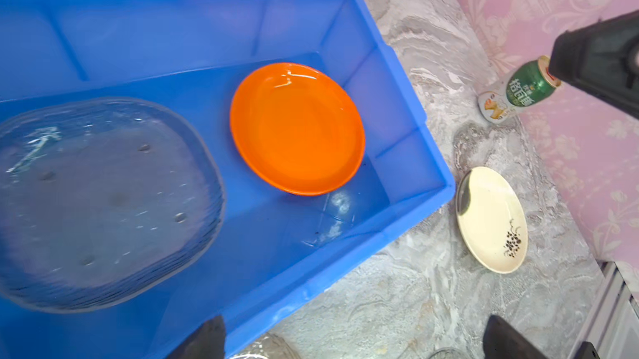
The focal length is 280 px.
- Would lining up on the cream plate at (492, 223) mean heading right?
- yes
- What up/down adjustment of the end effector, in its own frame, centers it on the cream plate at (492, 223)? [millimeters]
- Go 181 millimeters down.
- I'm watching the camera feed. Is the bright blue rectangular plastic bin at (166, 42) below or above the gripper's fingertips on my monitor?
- In the 2D image, the bright blue rectangular plastic bin at (166, 42) is above the gripper's fingertips.
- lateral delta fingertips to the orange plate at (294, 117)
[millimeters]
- For the orange plate at (294, 117): 64 millimeters left.
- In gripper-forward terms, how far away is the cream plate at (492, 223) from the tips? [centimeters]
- Around 29.8 centimeters to go.
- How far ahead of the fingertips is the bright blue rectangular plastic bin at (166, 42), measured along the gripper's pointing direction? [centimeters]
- About 20.4 centimeters along the axis.
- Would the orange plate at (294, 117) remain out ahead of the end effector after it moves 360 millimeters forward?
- no
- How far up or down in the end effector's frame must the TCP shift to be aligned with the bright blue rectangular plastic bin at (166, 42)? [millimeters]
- The gripper should go 71 millimeters up.
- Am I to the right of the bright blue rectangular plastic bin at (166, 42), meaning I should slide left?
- yes
